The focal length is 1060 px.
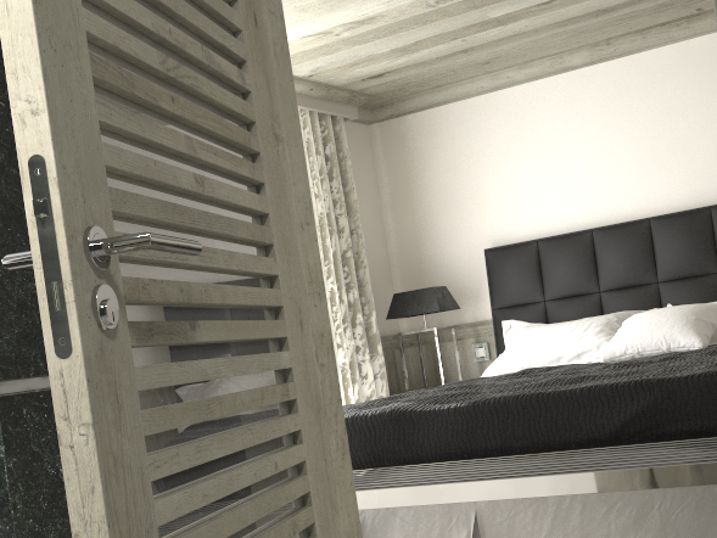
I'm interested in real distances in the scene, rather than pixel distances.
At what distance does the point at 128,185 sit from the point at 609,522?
269cm

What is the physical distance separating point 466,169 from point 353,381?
1.70 m

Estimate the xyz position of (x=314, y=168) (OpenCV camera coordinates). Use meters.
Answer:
(-0.27, -0.65, 7.03)

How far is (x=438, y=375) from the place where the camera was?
760cm

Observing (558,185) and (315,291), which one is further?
(558,185)

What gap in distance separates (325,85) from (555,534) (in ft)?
12.6

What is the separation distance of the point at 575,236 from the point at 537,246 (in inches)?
11.2

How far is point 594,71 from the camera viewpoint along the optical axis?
692 cm

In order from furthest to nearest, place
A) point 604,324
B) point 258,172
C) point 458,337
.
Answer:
point 458,337 > point 604,324 > point 258,172

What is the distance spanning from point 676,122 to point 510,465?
3633 mm

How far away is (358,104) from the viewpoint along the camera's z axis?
7.36m

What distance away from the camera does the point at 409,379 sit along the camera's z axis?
7.74m

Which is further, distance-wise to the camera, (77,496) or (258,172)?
(258,172)

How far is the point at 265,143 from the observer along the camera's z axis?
2356 millimetres

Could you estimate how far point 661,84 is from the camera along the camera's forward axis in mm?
6668

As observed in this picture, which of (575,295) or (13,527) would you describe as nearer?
(13,527)

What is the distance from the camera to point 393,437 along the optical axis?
4.39 meters

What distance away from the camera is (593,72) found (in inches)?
273

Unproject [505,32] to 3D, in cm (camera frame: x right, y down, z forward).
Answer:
(88, -140, 629)

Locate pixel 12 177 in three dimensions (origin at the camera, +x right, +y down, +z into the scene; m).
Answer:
(-0.66, -0.18, 2.18)

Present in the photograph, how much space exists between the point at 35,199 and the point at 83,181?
83 millimetres

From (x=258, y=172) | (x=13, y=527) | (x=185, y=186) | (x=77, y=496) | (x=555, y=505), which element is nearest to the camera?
(x=77, y=496)

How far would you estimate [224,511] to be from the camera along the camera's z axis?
1.85m
